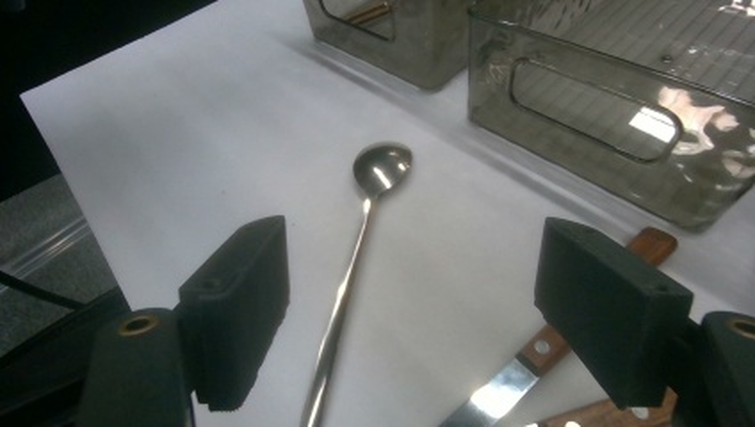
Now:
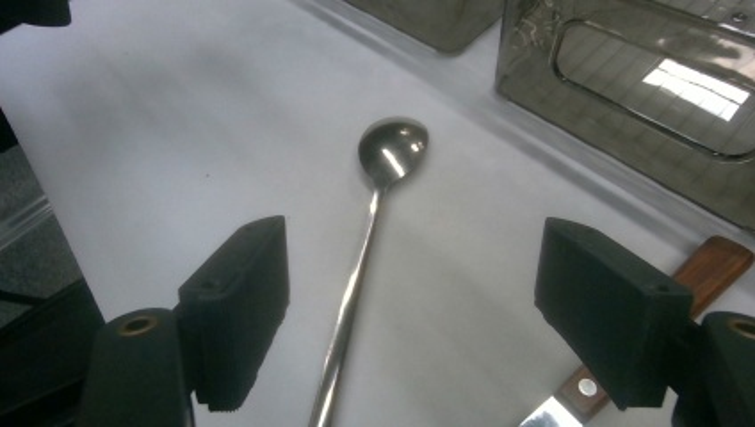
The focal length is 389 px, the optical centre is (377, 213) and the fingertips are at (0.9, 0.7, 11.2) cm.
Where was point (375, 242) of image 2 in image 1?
[367, 243]
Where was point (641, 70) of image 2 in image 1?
[588, 100]
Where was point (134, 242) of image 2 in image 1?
[159, 250]
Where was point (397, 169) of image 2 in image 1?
[385, 182]
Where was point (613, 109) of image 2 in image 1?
[565, 131]
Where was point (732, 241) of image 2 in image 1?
[661, 230]
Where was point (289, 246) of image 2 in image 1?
[289, 247]
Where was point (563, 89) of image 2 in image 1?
[523, 116]
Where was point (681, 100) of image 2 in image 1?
[620, 123]
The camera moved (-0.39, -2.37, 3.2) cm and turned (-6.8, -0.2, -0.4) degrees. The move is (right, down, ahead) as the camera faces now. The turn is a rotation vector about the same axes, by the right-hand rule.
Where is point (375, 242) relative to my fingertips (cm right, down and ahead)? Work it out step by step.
Match in image 1: (367, 243)
Lens distortion: small
Without the rotation = (367, 243) rotated by (6.8, 0.2, 0.4) degrees = (368, 197)
Parallax in y = 197 - 242 = -45 px
Pixels from centre = 197 - 213 = -16 px
Depth = (focal length * move down - pixels from centre * move ahead) / parallax = (389 * (-2.37) - (-16) * 3.2) / (-45) = (-921.93 - (-51.2)) / (-45) = -870.73 / (-45) = 19.3 cm
Right of the camera = (x - centre x) * depth / focal length = (375 - 377) * 19.3 / 389 = -0.1 cm
Down from the camera = (y - centre y) * depth / focal length = (242 - 213) * 19.3 / 389 = 1.4 cm
Offset = (right, down, depth) - fingertips = (-0.1, 1.4, 19.3) - (0.9, 0.7, 11.2) = (-1.0, 0.7, 8.1) cm
If I closed now, would that point be between the fingertips? no
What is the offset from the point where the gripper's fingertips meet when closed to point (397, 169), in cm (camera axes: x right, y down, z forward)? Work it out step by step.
Match in image 1: (385, 182)
Lens distortion: small
Without the rotation = (385, 182) rotated by (6.8, 0.2, 0.4) degrees = (387, 135)
Parallax in y = 135 - 169 = -34 px
Pixels from centre = 135 - 213 = -78 px
Depth = (focal length * move down - pixels from centre * move ahead) / parallax = (389 * (-2.37) - (-78) * 3.2) / (-34) = (-921.93 - (-249.6)) / (-34) = -672.33 / (-34) = 19.8 cm
Right of the camera = (x - centre x) * depth / focal length = (397 - 377) * 19.8 / 389 = 1.0 cm
Down from the camera = (y - centre y) * depth / focal length = (169 - 213) * 19.8 / 389 = -2.2 cm
Offset = (right, down, depth) - fingertips = (1.0, -2.2, 19.8) - (0.9, 0.7, 11.2) = (0.1, -2.9, 8.6) cm
If I closed now, would that point be between the fingertips? no
